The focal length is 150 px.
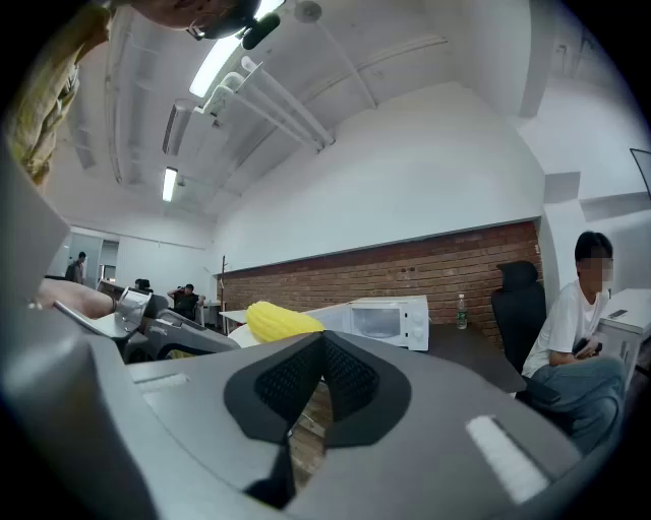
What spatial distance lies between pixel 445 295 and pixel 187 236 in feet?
16.544

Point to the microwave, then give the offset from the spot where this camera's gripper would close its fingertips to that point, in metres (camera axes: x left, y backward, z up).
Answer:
[381, 319], offset (-0.311, -0.682, -0.291)

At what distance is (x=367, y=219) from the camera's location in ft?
4.162

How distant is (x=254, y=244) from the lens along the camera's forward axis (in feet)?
7.389

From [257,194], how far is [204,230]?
7.909ft

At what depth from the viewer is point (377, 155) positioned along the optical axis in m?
1.265

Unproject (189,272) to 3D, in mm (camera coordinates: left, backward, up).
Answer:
(3456, -3105, -386)

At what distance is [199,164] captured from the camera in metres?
1.623

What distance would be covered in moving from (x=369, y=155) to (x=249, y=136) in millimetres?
1710

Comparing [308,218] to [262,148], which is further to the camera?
[262,148]

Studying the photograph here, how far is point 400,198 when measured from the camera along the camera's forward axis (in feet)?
3.687

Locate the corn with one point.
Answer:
(280, 321)

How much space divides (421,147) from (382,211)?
2.275 ft

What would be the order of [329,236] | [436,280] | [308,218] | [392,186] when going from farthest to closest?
[308,218] → [329,236] → [392,186] → [436,280]

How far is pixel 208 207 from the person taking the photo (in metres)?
3.287

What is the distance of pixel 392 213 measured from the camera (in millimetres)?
1153

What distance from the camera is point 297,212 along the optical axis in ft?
5.820

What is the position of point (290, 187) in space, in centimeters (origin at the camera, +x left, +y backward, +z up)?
(48.8, -192.2, 94.0)

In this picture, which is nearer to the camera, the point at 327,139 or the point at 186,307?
the point at 327,139
